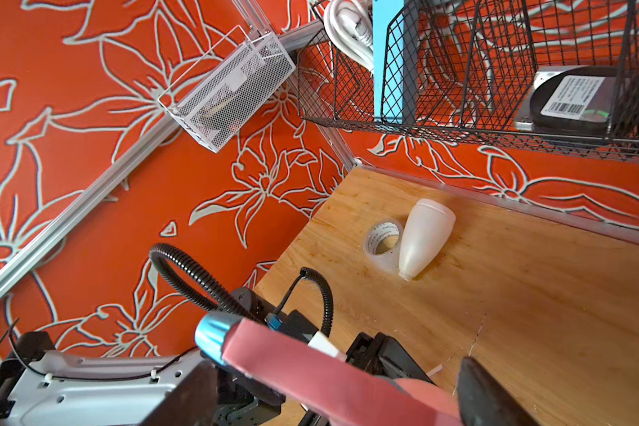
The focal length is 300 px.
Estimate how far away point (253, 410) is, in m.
0.311
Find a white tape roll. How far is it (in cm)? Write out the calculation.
Location: (387, 228)
Edge pixels: (379, 268), (385, 221)
Size in pixels = √((385 − 379)² + (268 − 221)²) = 47 px
True size ≈ 10.1 cm
Depth = focal length × true size / size in pixels = 300 × 10.1 / 47 = 64.5 cm
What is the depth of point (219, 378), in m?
0.324
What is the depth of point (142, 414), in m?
0.308
